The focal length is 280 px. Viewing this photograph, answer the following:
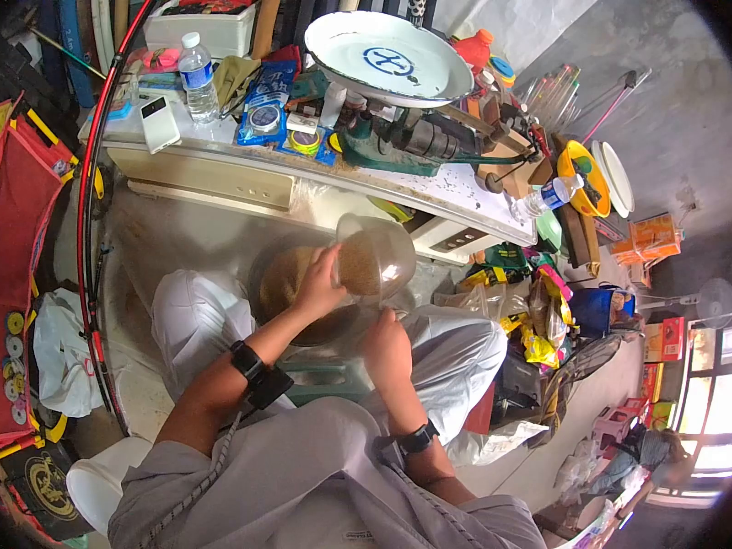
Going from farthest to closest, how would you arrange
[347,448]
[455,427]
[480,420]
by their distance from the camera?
[480,420]
[455,427]
[347,448]

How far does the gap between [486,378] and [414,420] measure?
0.230 meters

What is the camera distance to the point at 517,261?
3.131ft

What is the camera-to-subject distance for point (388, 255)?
523mm

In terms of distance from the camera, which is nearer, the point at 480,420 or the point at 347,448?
the point at 347,448

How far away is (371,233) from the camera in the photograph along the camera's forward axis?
517 mm

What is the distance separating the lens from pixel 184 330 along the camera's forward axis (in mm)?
350

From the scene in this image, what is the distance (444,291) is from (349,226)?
63.6cm

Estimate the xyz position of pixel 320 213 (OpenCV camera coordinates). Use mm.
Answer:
(-140, -188, 844)

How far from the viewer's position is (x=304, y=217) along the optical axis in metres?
0.825

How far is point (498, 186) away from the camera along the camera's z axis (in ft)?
2.021

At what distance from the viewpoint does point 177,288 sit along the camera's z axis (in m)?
0.369

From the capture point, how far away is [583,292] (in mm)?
1099

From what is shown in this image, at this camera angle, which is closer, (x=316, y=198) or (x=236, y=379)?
(x=236, y=379)

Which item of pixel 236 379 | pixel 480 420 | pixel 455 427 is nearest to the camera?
pixel 236 379

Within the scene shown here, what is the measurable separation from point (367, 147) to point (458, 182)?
248mm

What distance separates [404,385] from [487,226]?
457 millimetres

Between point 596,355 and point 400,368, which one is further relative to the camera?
point 596,355

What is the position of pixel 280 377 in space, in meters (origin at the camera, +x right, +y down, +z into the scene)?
(-0.122, 0.149, 0.372)

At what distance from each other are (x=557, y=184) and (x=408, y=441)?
2.103 ft

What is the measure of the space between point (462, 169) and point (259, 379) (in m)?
0.630

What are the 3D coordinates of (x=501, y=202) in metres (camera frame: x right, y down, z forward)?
(0.358, -0.185, 0.657)

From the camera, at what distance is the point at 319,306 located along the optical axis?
1.454ft
